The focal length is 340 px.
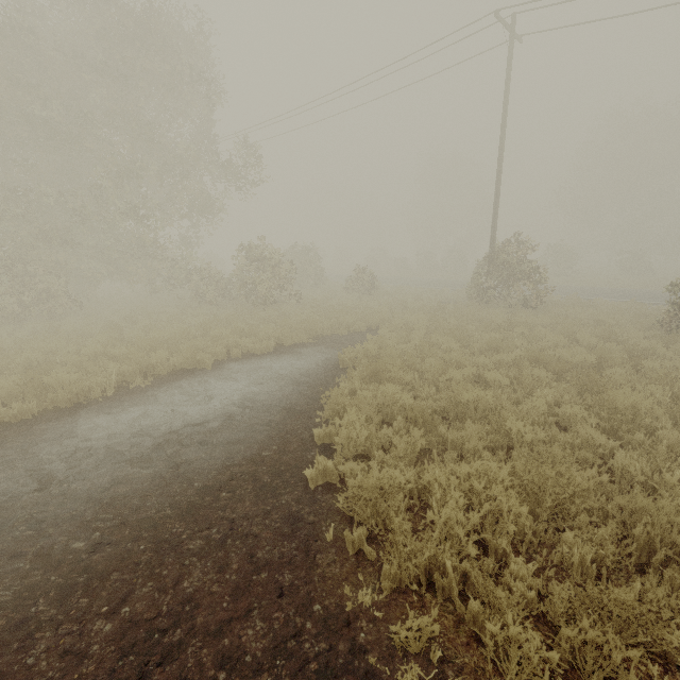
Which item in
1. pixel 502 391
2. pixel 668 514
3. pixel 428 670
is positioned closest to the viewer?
pixel 428 670

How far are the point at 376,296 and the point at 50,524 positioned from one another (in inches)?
686

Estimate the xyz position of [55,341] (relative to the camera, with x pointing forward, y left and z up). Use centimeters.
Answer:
(977, 816, -5)

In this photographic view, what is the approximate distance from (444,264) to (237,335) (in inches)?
1266

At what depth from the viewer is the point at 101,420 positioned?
673cm

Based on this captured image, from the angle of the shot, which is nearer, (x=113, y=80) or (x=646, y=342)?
(x=646, y=342)

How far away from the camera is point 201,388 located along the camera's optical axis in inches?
325

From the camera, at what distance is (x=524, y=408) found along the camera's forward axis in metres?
6.18

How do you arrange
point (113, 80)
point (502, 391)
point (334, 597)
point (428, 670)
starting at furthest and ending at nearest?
point (113, 80) → point (502, 391) → point (334, 597) → point (428, 670)

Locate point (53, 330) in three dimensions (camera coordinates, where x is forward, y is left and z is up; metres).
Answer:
(12.30, 10.36, 0.33)

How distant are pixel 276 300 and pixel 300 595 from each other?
17.1 metres

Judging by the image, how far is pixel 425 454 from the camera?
17.9 ft

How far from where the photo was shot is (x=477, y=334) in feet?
38.0

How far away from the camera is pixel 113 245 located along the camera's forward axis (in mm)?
17938

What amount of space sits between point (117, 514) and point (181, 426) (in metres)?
2.26

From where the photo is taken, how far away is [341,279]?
3147cm

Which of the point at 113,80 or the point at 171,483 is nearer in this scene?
the point at 171,483

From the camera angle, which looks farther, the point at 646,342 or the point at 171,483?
the point at 646,342

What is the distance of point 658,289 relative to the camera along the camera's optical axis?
80.1ft

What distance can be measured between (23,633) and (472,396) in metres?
6.20

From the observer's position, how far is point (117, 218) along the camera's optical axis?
48.1 feet

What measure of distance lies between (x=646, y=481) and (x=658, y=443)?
1.05 metres
